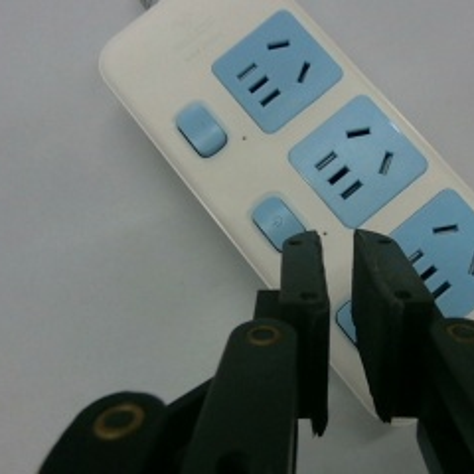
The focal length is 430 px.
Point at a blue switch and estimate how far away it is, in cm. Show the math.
Position in the image: (275, 218)
Opposite edges: (263, 232), (290, 208)
Size in the image = sqrt((290 - 263)^2 + (232 - 208)^2) = 36 px
Physical size: about 1.1 cm
Distance from the camera = focal length * physical size / size in the image = 430 * 1.1 / 36 = 13.1 cm
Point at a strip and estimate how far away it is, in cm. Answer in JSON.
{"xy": [318, 166], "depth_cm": 14.1}
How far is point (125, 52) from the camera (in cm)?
15.2
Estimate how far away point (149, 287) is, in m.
0.169
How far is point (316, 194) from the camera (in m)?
0.140
